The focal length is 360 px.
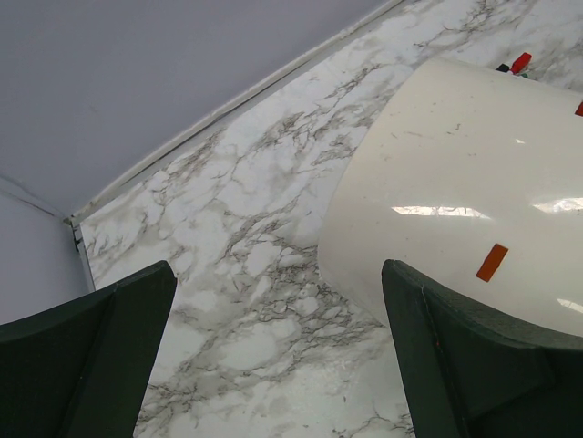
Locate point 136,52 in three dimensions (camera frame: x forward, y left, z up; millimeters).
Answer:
(502, 225, 243)

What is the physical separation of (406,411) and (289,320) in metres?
0.170

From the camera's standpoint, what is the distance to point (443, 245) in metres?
0.213

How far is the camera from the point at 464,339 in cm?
7.7

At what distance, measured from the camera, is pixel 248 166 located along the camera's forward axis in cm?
56.9

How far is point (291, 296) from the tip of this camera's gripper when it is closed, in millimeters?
333

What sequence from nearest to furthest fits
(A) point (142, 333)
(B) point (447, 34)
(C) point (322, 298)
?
(A) point (142, 333) → (C) point (322, 298) → (B) point (447, 34)

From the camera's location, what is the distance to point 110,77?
513mm

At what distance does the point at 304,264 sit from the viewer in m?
0.484

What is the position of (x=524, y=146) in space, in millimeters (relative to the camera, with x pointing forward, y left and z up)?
(207, -134, 45)

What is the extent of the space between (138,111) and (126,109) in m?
0.019

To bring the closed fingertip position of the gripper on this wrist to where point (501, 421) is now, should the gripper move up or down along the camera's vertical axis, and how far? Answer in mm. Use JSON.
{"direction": "down", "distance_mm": 19}

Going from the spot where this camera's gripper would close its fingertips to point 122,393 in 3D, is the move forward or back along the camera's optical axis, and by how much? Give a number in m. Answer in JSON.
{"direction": "back", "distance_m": 0.043}

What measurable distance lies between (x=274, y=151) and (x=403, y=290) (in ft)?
1.538

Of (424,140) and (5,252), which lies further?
(5,252)

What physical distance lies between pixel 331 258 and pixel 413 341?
0.160 meters

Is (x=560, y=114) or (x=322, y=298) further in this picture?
(x=322, y=298)

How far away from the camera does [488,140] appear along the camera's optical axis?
215mm

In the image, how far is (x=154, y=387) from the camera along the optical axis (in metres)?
0.483

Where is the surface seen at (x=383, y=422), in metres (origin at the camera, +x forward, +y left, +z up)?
(0.392, -0.098, -0.220)

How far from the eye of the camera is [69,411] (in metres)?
0.082

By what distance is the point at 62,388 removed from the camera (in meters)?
0.079

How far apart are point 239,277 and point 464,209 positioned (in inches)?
13.99

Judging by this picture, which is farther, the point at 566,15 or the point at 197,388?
the point at 566,15

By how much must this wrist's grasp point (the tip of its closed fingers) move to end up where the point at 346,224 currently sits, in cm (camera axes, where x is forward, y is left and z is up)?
(9.9, -4.3, 1.8)

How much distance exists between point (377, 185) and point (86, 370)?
19.1 centimetres

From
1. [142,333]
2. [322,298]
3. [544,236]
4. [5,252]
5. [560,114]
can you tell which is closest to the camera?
[142,333]
